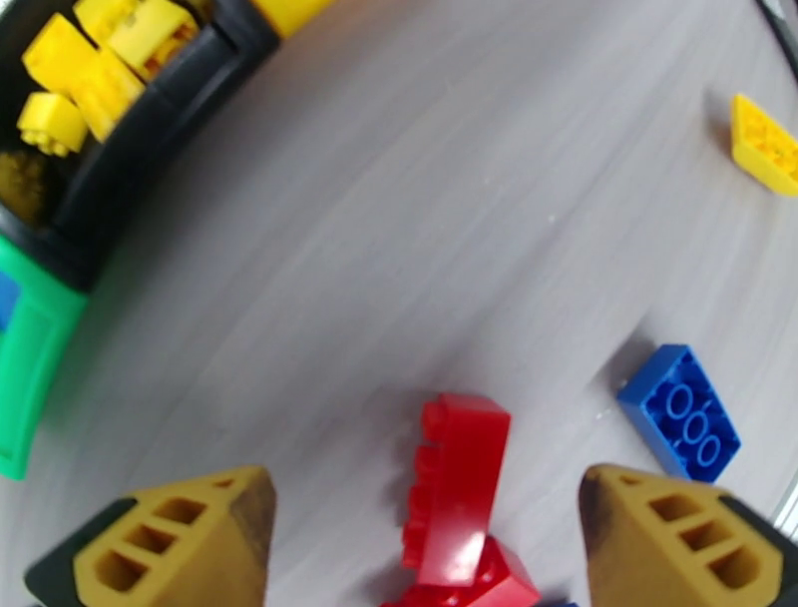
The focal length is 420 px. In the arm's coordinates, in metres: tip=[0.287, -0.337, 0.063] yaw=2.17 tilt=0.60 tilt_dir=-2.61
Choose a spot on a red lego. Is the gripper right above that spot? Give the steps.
Red lego: pixel (458, 468)
Where the gripper would land: (420, 459)
Error right in the picture: about 0.012 m
Error up in the picture: about -0.001 m
Picture right, in the arm's axes = (cos(yaw), sin(yaw)) = (cos(2.17), sin(2.17)) = (-0.564, 0.826)
Picture up, in the arm's axes = (-sin(yaw), cos(yaw)) = (-0.826, -0.564)
Move = error right * picture right + error up * picture up = 0.012 * (-0.564, 0.826) + (-0.001) * (-0.826, -0.564) = (-0.006, 0.010) m
Goal = tip + move = (0.287, -0.337) + (-0.006, 0.010) = (0.281, -0.327) m
Distance to move = sqrt((-0.006)^2 + 0.010^2) = 0.012 m
Lined up (within 0.02 m)? 0.012 < 0.02, so yes
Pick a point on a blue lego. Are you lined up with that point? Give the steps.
Blue lego: pixel (671, 403)
Where the gripper would land: (420, 459)
Error right in the picture: about 0.101 m
Error up in the picture: about 0.010 m
Picture right, in the arm's axes = (cos(yaw), sin(yaw)) = (cos(2.17), sin(2.17)) = (-0.564, 0.826)
Picture up, in the arm's axes = (-sin(yaw), cos(yaw)) = (-0.826, -0.564)
Move = error right * picture right + error up * picture up = 0.101 * (-0.564, 0.826) + 0.010 * (-0.826, -0.564) = (-0.065, 0.078) m
Goal = tip + move = (0.287, -0.337) + (-0.065, 0.078) = (0.222, -0.259) m
Distance to move = sqrt((-0.065)^2 + 0.078^2) = 0.102 m
Lined up (within 0.02 m)? 0.102 >= 0.02, so no
